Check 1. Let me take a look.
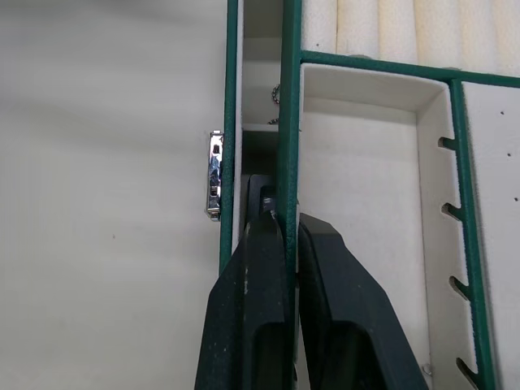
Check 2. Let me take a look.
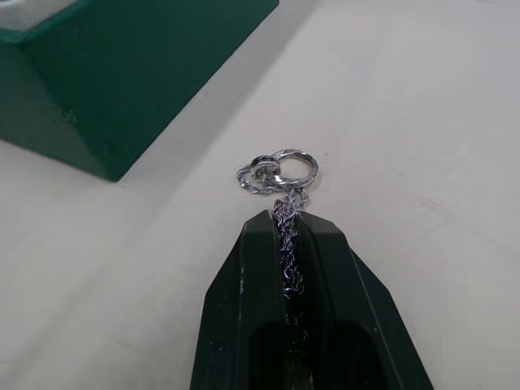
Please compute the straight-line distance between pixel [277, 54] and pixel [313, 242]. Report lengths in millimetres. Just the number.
139
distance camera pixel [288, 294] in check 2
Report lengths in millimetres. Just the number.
79
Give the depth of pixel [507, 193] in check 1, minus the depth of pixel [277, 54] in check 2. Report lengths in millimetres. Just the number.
-75
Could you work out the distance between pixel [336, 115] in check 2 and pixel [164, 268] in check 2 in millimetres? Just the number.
96
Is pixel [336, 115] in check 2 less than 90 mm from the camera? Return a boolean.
false
